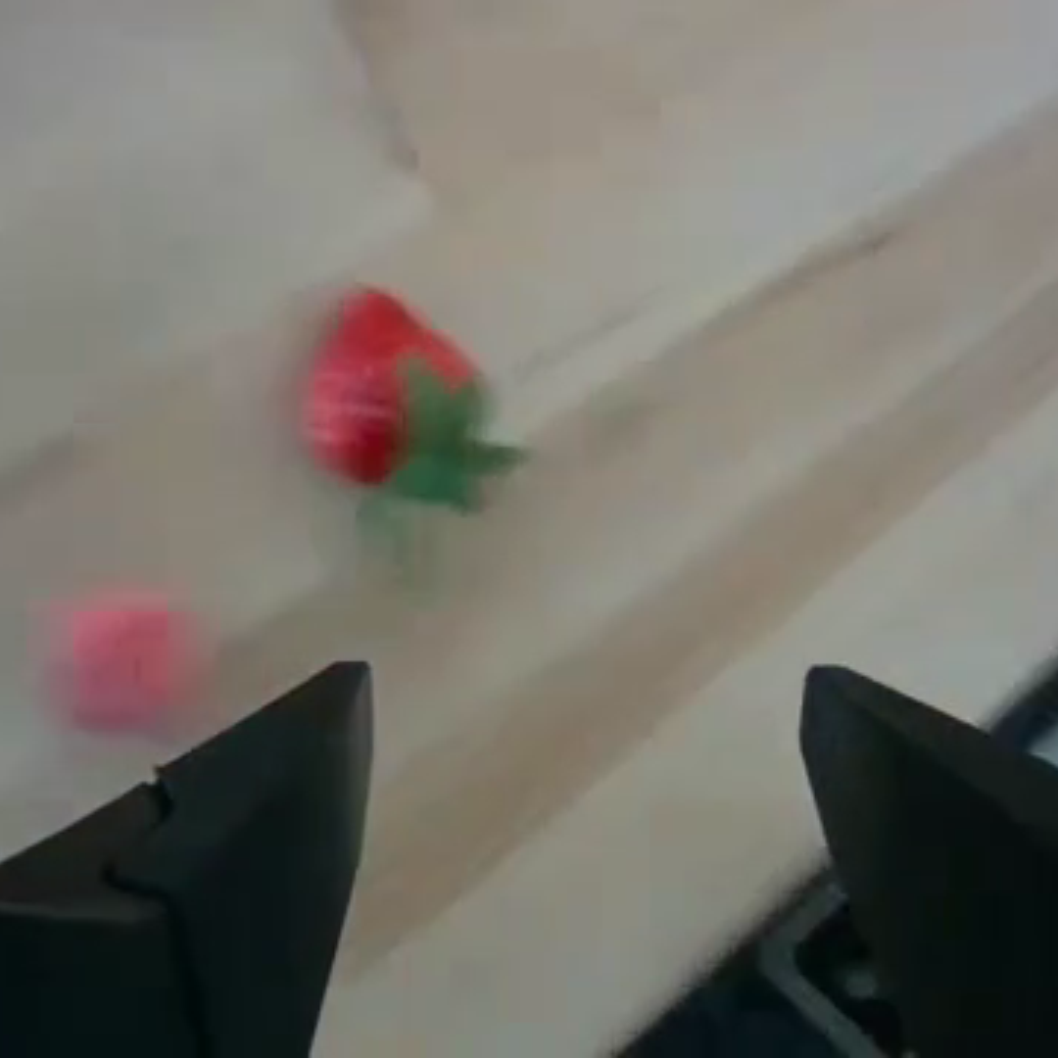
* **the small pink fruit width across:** 26 millimetres
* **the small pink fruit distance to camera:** 184 millimetres
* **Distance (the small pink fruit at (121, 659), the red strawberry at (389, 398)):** 74 millimetres
